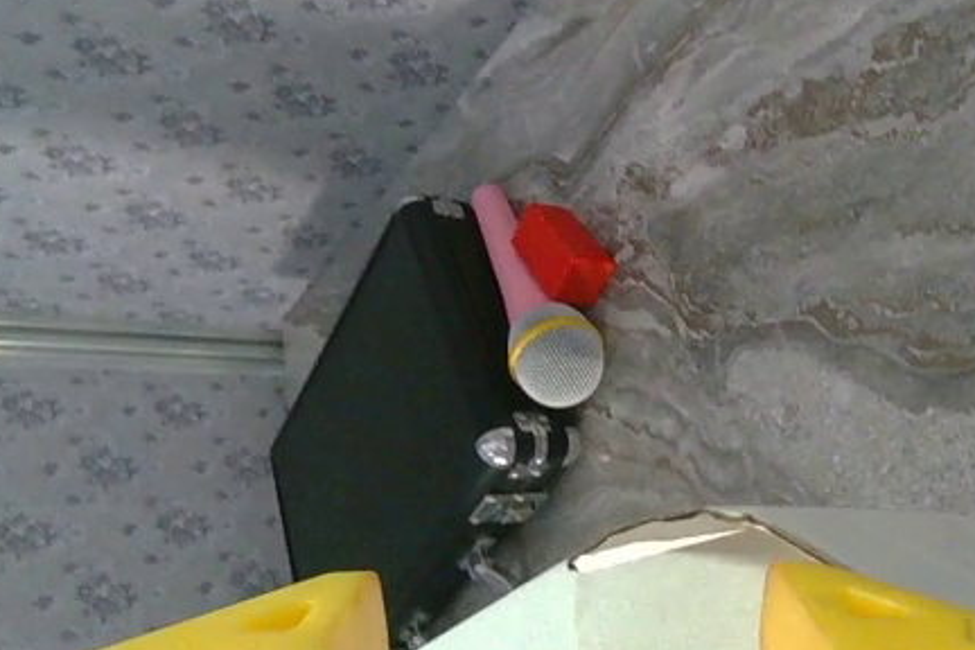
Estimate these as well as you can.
The red block at x=569, y=262: how long in cm? No need to be exact. Digits only. -> 7
Would you mind estimating how wide the red block at x=569, y=262 is in cm? No need to be exact. Digits only. -> 4
Estimate the true distance between the red block at x=569, y=262 and the pink microphone at x=554, y=344. Give it in cm. No need to be exact. Digits only. -> 5
